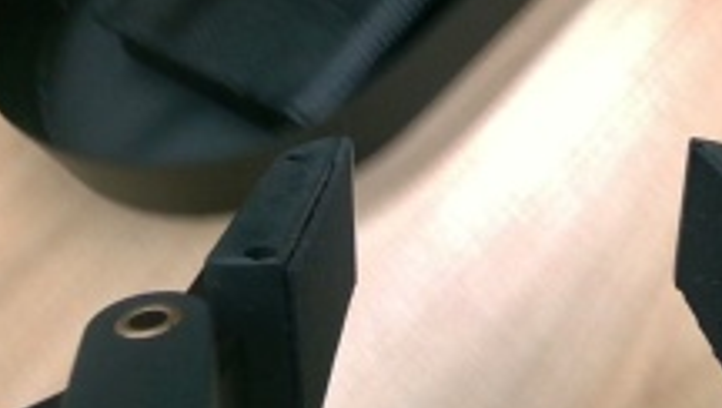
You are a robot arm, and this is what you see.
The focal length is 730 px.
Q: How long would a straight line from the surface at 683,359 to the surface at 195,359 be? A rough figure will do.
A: ~13 cm
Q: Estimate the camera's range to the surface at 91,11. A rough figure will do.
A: ~26 cm
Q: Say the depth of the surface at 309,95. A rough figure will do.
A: ~20 cm
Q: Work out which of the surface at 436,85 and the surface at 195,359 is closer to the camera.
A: the surface at 195,359
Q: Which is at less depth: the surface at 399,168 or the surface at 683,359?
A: the surface at 683,359
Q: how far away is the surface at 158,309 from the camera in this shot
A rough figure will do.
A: ~7 cm
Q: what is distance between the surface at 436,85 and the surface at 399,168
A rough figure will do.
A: ~3 cm
